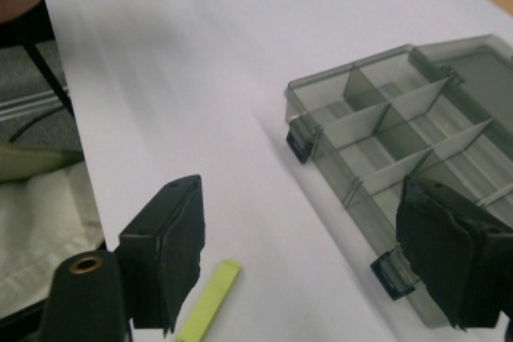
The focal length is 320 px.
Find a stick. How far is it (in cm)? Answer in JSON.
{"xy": [208, 303], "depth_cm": 19.1}
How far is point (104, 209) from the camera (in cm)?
23.0
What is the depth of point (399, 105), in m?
0.260
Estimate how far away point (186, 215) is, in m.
0.083
